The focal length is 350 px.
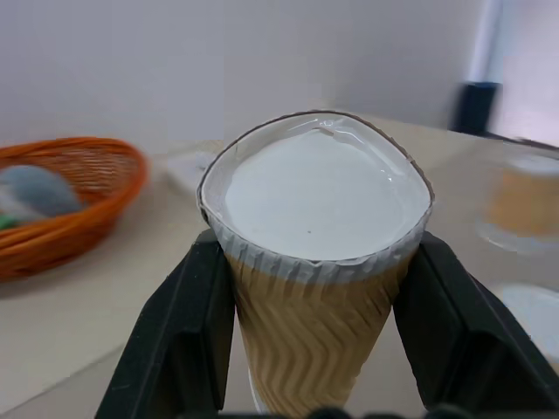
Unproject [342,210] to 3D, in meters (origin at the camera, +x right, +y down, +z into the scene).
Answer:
(0.014, 0.000, 0.076)

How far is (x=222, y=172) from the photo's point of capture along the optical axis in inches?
3.39

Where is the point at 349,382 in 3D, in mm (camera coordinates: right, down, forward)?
(18, 45, 89)

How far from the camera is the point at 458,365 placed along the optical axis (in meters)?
0.063

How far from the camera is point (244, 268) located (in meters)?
0.071

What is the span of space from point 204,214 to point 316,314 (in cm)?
3.3

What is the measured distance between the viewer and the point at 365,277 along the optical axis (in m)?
0.066

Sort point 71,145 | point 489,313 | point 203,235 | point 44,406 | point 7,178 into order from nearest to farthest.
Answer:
point 489,313 < point 203,235 < point 44,406 < point 7,178 < point 71,145

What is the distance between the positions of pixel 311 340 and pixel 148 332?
3.3cm

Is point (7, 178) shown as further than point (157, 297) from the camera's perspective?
Yes

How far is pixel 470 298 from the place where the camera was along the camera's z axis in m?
0.064

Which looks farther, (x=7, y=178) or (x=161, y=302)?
(x=7, y=178)

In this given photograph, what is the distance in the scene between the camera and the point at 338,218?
74 mm

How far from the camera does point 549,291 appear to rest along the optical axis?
29.4 centimetres

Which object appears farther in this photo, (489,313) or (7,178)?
(7,178)

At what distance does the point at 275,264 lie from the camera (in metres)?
0.065

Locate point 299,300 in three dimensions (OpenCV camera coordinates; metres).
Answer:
(0.004, 0.018, 0.068)

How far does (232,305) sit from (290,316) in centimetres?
1.7

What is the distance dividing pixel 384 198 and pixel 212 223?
0.127 ft

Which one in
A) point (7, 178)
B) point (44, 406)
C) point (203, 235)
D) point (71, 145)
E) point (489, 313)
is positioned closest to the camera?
point (489, 313)

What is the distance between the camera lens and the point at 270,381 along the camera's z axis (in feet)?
0.287

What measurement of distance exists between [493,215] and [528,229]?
3.4 cm
